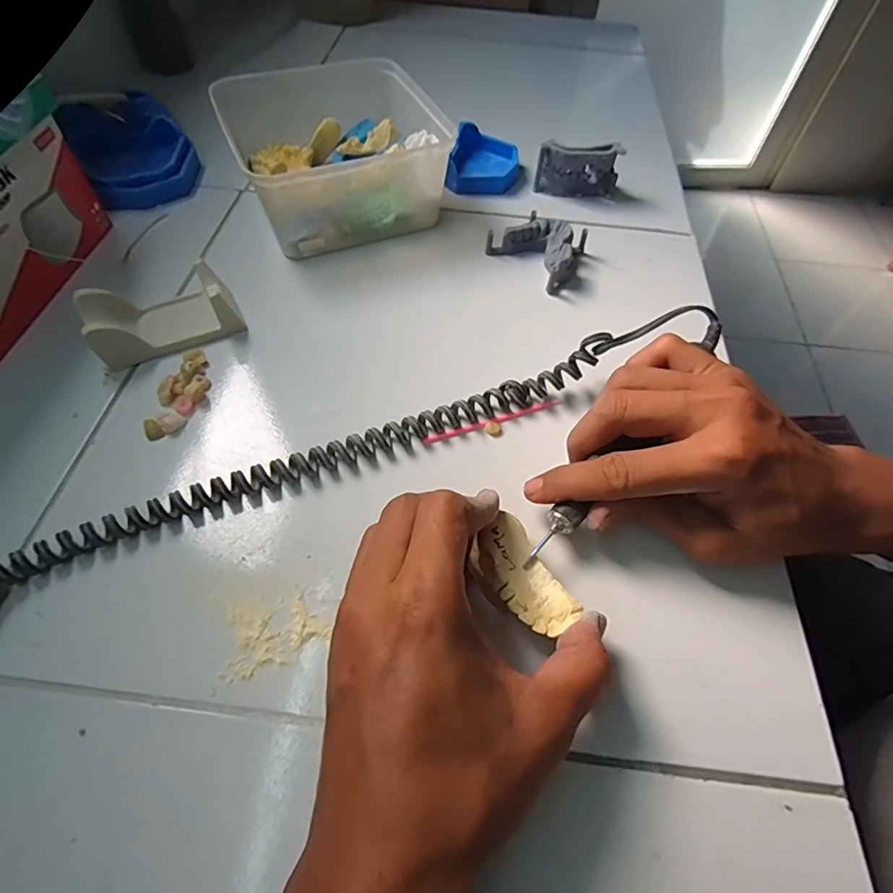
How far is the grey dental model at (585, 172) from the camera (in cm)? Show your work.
Edges: (535, 171), (617, 175)
True size ≈ 7.3 cm
Apparent size = √((617 − 535)² + (175 − 171)²) = 82 px
Focal length ≈ 500 px
Depth = focal length × true size ÷ apparent size = 500 × 7.3 ÷ 82 = 44.5 cm
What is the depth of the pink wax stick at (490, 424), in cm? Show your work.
Edges: (423, 444), (559, 402)
True size ≈ 8.9 cm
Apparent size = √((559 − 423)² + (444 − 402)²) = 142 px
Depth = focal length × true size ÷ apparent size = 500 × 8.9 ÷ 142 = 31.3 cm
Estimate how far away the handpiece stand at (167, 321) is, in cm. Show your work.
Edges: (82, 336), (229, 290)
True size ≈ 10.3 cm
Apparent size = √((229 − 82)² + (336 − 290)²) = 154 px
Depth = focal length × true size ÷ apparent size = 500 × 10.3 ÷ 154 = 33.4 cm
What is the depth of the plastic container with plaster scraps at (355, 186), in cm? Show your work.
Edges: (221, 128), (455, 129)
True size ≈ 19.5 cm
Apparent size = √((455 − 221)² + (129 − 128)²) = 234 px
Depth = focal length × true size ÷ apparent size = 500 × 19.5 ÷ 234 = 41.7 cm
